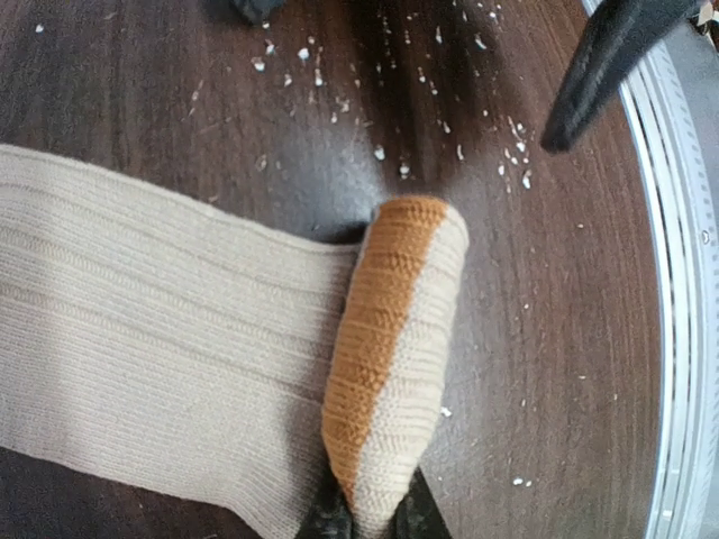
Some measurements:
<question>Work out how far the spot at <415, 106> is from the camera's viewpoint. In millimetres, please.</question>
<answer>116</answer>
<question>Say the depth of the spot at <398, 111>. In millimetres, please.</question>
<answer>113</answer>
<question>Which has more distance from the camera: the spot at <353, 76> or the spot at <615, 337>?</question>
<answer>spot at <615, 337></answer>
